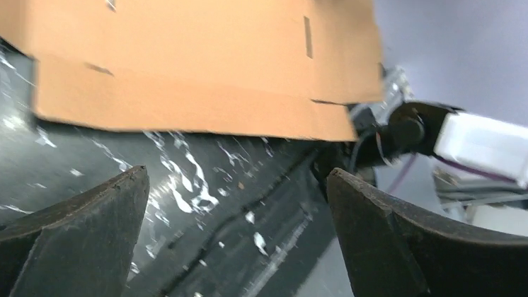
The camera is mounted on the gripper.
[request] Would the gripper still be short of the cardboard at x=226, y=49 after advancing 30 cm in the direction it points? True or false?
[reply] false
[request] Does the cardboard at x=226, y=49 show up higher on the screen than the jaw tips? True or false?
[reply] true
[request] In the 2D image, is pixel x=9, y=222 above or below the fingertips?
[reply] below
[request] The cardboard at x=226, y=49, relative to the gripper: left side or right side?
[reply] left
